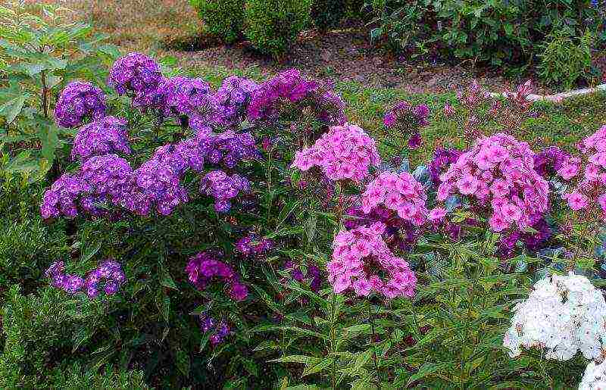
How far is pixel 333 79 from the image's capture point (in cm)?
707

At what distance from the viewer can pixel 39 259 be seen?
3131 millimetres

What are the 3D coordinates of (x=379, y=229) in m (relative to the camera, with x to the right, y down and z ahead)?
(0.24, 0.11, 2.04)

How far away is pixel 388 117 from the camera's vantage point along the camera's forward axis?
10.9 ft

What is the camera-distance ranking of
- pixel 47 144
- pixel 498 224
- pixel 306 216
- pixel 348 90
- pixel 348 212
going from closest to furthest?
1. pixel 498 224
2. pixel 348 212
3. pixel 306 216
4. pixel 47 144
5. pixel 348 90

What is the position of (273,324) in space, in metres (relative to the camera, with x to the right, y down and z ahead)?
(-0.12, 0.54, 2.72)

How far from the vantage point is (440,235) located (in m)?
2.75

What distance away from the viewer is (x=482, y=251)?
2314mm

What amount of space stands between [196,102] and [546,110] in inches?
165

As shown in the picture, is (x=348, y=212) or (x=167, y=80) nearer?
(x=348, y=212)

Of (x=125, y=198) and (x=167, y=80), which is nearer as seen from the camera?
(x=125, y=198)

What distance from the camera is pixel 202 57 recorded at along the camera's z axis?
7.73 m

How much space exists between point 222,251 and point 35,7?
7.85 meters

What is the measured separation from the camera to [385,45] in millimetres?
7812

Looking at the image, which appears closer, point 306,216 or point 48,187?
point 306,216

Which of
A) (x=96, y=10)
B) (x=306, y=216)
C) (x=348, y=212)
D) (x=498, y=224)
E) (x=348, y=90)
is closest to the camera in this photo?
(x=498, y=224)

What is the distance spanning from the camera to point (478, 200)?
6.71ft

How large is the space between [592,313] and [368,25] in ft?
23.3

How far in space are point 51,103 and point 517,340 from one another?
123 inches

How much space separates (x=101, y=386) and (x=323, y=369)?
901mm

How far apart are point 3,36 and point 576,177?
310 cm

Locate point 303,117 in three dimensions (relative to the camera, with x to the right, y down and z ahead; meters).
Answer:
(0.00, -0.34, 2.80)

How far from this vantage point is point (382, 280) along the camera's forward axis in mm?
1989
